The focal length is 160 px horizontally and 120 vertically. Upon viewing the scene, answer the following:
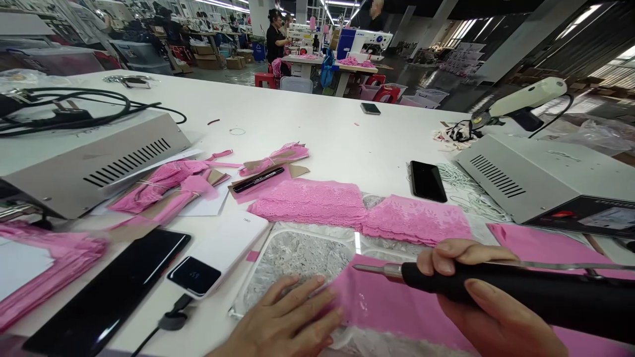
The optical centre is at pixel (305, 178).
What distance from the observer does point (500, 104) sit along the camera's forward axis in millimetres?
620

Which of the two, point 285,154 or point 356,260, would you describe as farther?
point 285,154

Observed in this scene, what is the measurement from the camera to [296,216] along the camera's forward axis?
0.29 meters

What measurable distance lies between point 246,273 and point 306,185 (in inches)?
8.42

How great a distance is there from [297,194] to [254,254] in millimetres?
149

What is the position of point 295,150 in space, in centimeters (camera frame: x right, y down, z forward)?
(-2.8, -10.1, 41.8)

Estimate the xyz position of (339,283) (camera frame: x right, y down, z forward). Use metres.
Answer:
(0.049, 0.200, 0.224)

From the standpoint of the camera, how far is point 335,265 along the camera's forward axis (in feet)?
0.79

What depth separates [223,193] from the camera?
33.1cm

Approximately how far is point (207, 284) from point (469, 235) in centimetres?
44.3

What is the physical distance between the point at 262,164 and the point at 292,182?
9.8cm

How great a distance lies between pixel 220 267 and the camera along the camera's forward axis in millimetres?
211

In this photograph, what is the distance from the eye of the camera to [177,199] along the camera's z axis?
0.928 ft

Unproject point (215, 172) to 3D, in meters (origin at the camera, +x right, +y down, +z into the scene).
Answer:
(-0.208, -0.018, 0.357)

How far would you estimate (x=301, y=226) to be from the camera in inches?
11.16

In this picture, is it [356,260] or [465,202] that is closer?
[356,260]

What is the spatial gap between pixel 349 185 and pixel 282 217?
0.559 ft

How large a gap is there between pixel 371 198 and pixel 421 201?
3.83 inches

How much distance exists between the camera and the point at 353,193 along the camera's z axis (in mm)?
326

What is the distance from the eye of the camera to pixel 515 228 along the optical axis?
30.5cm
